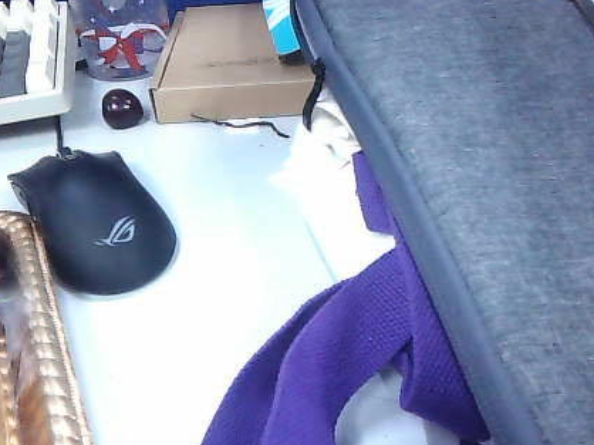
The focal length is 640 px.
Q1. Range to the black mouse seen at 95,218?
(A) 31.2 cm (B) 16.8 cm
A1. A

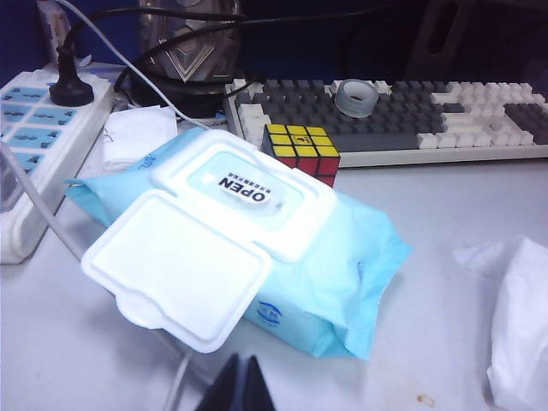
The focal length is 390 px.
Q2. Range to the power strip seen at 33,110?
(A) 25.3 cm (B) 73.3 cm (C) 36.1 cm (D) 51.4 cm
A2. C

